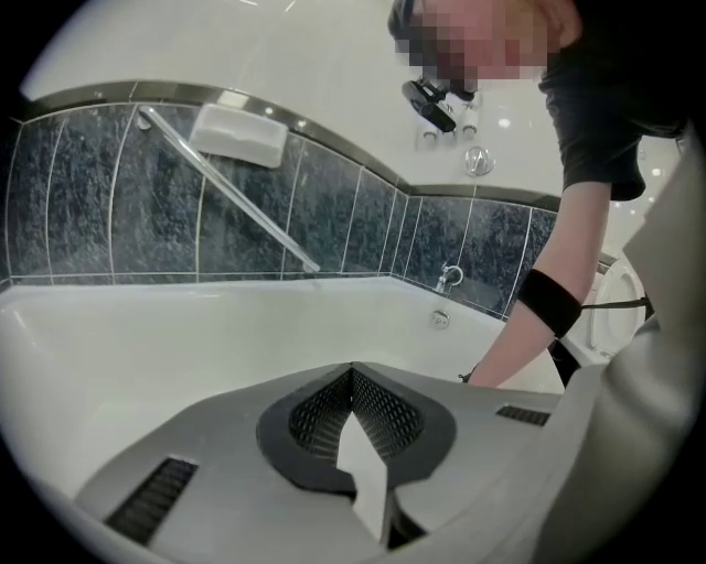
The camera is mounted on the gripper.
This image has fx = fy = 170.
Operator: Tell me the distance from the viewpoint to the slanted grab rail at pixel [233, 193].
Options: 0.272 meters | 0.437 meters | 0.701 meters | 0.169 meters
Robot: 0.272 meters
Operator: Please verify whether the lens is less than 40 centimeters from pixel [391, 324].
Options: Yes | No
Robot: No
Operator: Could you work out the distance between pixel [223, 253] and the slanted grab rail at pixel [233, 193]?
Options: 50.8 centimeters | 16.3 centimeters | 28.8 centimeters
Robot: 16.3 centimeters
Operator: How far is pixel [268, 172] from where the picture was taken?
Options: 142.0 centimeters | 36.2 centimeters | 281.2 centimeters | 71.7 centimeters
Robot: 36.2 centimeters
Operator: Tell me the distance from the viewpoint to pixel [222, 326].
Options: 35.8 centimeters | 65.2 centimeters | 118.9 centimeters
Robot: 35.8 centimeters
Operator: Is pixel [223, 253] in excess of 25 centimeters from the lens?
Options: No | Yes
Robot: Yes
